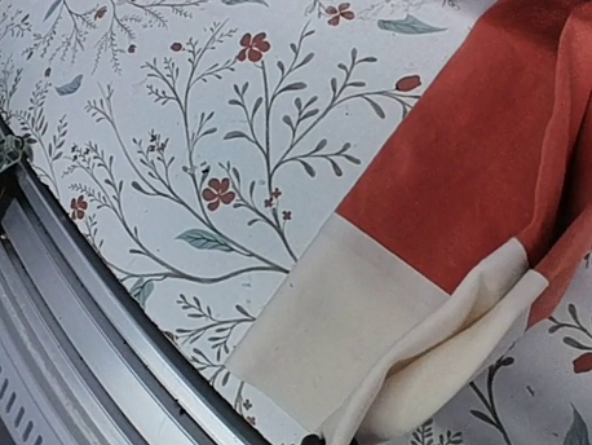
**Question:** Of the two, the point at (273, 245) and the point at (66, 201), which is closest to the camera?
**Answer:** point at (273, 245)

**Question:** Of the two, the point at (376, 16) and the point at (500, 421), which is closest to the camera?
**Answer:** point at (500, 421)

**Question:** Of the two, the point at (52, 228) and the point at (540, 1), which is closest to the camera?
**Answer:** point at (540, 1)

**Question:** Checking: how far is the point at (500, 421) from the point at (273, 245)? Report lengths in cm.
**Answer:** 11.3

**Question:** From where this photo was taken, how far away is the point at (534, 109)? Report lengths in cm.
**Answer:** 15.0

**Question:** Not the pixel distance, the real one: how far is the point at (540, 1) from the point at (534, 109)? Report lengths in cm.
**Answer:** 5.6

